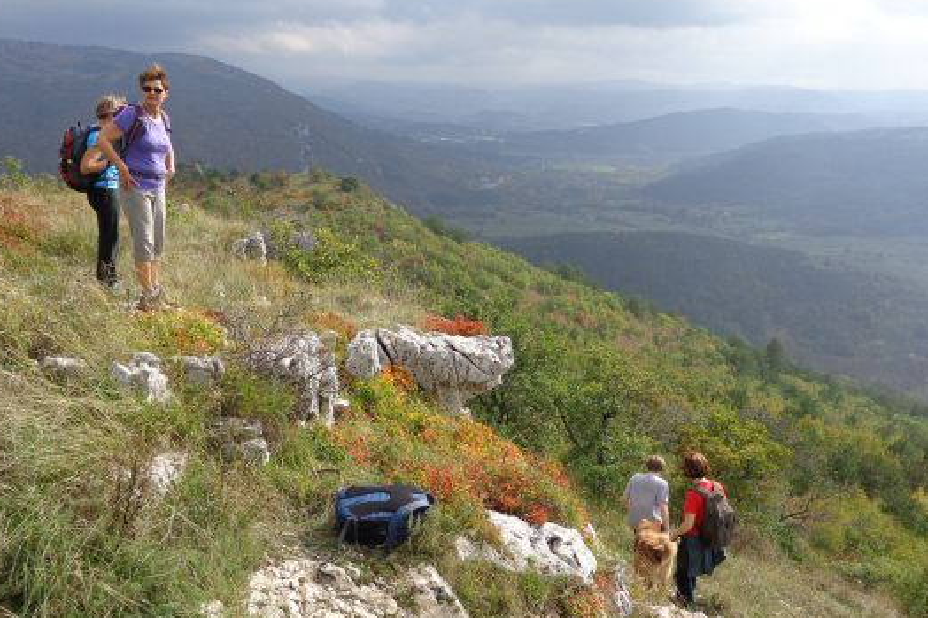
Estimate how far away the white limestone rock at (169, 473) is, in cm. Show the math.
Edges: (164, 451), (164, 495)
Real size ~ 29.7 cm
Apparent size = 495 - 451 = 44 px
Focal length ~ 700 px
Depth = focal length * real size / apparent size = 700 * 29.7 / 44 = 472.5 cm
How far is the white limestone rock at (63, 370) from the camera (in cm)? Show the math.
Edges: (39, 365), (88, 372)
Real size ~ 37.6 cm
Apparent size = sqrt((88 - 39)**2 + (372 - 365)**2) = 49 px
Depth = focal length * real size / apparent size = 700 * 37.6 / 49 = 537.1 cm
